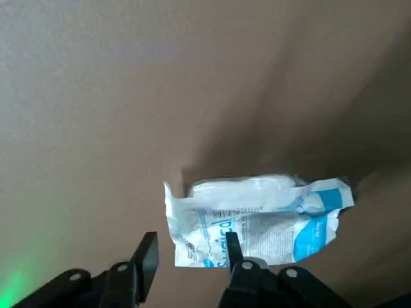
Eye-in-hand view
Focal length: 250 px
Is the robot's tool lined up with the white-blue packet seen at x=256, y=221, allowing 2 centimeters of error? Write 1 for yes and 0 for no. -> 0
